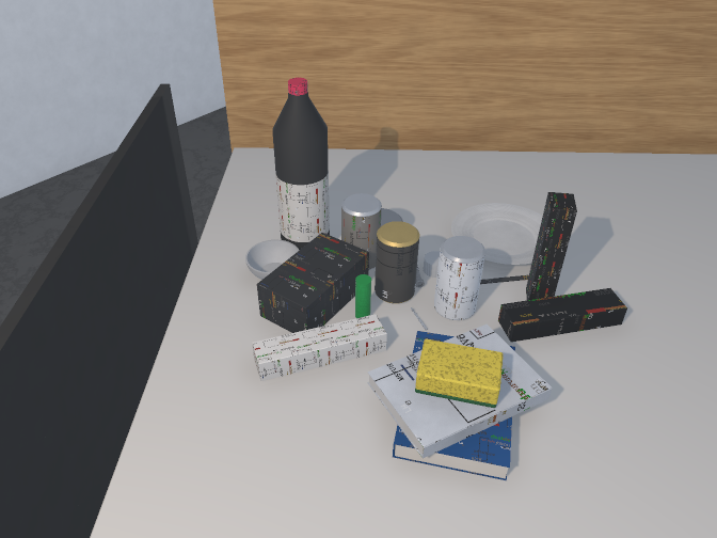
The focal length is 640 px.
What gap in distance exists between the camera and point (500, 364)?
82.9 centimetres

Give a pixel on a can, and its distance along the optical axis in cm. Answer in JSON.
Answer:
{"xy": [396, 262], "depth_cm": 98.7}

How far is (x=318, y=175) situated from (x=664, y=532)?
0.67 metres

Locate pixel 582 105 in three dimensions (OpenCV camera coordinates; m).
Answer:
(0.474, -0.348, 1.392)

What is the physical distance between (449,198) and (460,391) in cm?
56.7

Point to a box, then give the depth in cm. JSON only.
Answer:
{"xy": [312, 284], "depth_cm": 97.5}

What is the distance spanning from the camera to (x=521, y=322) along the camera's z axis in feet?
3.16

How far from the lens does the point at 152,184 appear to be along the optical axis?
1275mm

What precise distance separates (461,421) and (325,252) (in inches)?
14.41

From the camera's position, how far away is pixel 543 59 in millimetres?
1332

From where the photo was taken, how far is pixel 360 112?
1412 mm

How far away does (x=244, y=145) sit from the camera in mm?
1469

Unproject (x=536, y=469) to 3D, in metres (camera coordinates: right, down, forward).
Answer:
(0.220, 0.249, 0.810)

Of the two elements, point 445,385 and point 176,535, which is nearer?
point 176,535

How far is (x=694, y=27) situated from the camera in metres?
1.29

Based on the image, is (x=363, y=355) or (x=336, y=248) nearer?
(x=363, y=355)

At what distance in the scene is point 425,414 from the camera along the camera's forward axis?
809 millimetres

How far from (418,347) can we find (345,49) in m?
0.70

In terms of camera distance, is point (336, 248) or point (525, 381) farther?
point (336, 248)
